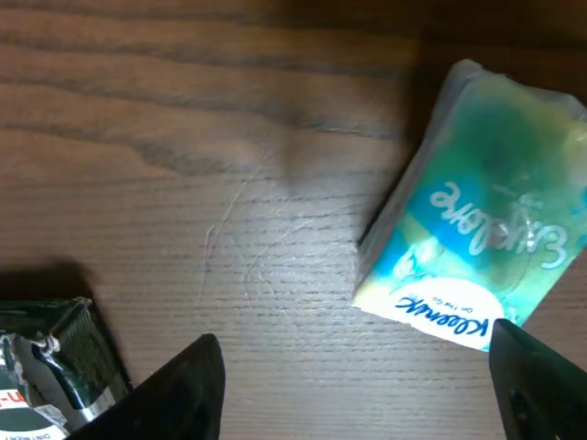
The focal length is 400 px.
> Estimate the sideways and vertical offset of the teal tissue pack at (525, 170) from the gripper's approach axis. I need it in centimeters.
Right: 4.4 cm, then up: 4.1 cm.
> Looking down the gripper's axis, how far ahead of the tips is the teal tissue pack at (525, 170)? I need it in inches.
0.9 in.
